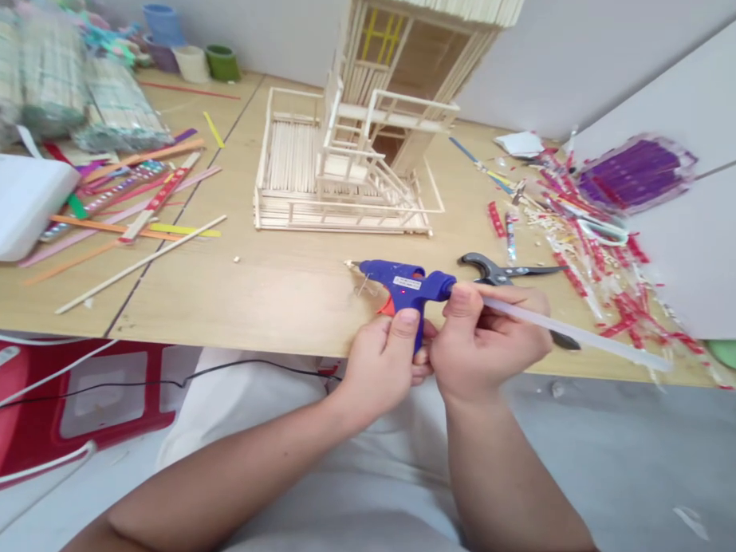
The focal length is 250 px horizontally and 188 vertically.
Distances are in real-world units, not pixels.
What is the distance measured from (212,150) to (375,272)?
324 mm

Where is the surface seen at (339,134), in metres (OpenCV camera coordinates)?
(-0.037, -0.239, 0.317)

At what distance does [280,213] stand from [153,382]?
2.628 ft

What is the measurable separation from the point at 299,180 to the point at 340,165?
3.29 inches

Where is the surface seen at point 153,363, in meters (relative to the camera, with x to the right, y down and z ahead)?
(-0.620, 0.337, 0.652)

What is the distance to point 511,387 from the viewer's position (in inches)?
45.72

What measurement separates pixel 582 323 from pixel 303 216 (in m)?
0.416

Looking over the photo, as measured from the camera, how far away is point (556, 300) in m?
0.381

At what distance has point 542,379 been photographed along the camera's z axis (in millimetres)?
1167

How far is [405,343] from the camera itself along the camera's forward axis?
198mm

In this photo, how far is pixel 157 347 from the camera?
65.7cm

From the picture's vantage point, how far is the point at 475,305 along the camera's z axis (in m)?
0.182

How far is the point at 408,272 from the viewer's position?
222 mm

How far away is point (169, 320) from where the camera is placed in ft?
0.722

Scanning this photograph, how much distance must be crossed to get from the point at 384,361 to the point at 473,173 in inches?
18.57

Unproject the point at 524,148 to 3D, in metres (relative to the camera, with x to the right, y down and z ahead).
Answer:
(0.317, -0.347, 0.557)

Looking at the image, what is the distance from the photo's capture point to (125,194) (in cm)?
25.6
